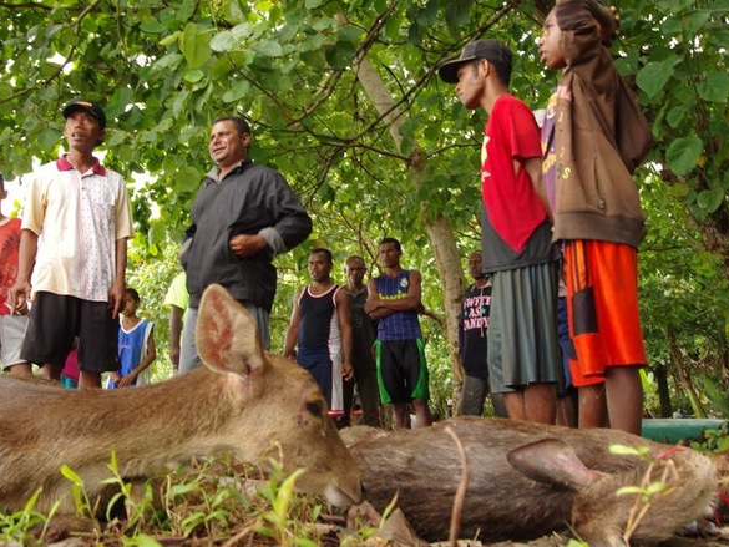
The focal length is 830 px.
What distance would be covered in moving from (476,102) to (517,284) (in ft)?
3.86

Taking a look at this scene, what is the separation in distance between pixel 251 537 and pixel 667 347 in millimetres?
16672

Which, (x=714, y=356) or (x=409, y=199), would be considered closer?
(x=409, y=199)

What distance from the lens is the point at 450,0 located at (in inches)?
206

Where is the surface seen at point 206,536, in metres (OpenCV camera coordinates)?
(-0.45, 0.75, 2.38)

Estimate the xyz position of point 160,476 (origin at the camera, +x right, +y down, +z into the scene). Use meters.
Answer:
(-0.66, 0.66, 2.69)

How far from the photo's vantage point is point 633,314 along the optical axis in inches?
141

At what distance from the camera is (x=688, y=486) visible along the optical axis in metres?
2.47

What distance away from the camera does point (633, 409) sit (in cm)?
348

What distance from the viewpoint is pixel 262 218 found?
504cm

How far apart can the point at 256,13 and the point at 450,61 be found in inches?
217

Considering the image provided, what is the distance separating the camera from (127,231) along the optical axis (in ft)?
17.7

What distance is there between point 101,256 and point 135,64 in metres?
2.00

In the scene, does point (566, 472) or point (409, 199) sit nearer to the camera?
point (566, 472)

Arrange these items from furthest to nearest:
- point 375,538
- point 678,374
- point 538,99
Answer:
point 678,374 → point 538,99 → point 375,538

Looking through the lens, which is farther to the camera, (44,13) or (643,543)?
(44,13)

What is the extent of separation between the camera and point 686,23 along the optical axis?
4030 mm

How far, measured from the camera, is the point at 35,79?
6.17 m

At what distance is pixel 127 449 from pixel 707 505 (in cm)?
178

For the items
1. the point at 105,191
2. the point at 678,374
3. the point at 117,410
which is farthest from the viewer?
the point at 678,374

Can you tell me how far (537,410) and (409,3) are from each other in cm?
303

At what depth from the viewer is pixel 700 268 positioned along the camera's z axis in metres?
11.4

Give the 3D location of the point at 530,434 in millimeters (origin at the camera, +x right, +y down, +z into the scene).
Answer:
(593, 576, 2990)
